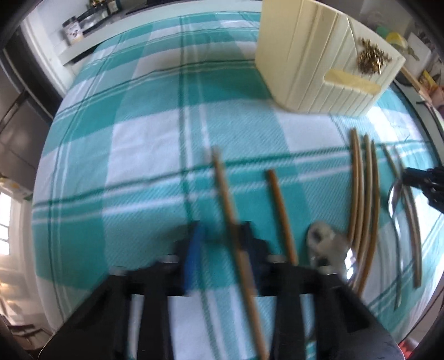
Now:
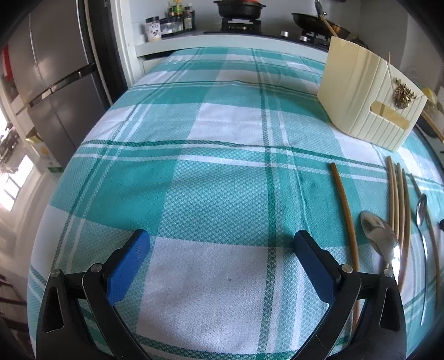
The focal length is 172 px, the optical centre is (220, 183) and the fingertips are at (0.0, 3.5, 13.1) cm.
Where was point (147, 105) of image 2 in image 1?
[68, 143]
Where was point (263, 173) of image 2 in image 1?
[182, 212]
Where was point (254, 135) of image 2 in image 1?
[170, 154]
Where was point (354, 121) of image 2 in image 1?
[302, 96]
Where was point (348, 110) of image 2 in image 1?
[293, 84]
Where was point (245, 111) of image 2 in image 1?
[160, 118]
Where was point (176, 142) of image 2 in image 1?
[98, 191]
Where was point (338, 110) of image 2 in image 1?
[280, 85]
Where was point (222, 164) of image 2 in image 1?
[140, 210]
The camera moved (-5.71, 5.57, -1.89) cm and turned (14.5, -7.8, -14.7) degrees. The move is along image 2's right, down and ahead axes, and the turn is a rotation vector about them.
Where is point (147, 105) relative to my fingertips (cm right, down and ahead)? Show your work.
In image 1: (68, 143)
Lens distortion: too large to triangulate
Depth by eye ≈ 21.5 cm
Right of the camera ≈ -10.6 cm
Down from the camera ≈ -11.4 cm
From the fingertips = (right, down, depth) − fingertips = (-10.6, -11.4, 21.5) − (0.0, 3.5, 13.1) = (-10.6, -14.9, 8.4) cm
Would the fingertips close on that exact spot? no
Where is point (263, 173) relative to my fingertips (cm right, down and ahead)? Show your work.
In image 1: (182, 212)
Lens distortion: small
With the camera's turn undone = (182, 212) rotated by (-14.5, 7.8, 14.7) degrees = (192, 250)
Disparity in y = 250 − 173 = 77 px
Pixels from centre = 250 − 183 = 67 px
Depth = (focal length × move down − pixels from centre × move ahead) ÷ disparity = (172 × 5.57 − 67 × (-1.89)) ÷ 77 = (958.04 − (-126.63)) ÷ 77 = 1084.67 ÷ 77 = 14.1 cm
Right of the camera = (x − centre x) × depth ÷ focal length = (263 − 220) × 14.1 ÷ 172 = 3.5 cm
Down from the camera = (y − centre y) × depth ÷ focal length = (173 − 183) × 14.1 ÷ 172 = -0.8 cm
From the fingertips = (right, down, depth) − fingertips = (3.5, -0.8, 14.1) − (0.0, 3.5, 13.1) = (3.5, -4.3, 1.0) cm
Would the fingertips close on that exact spot? no
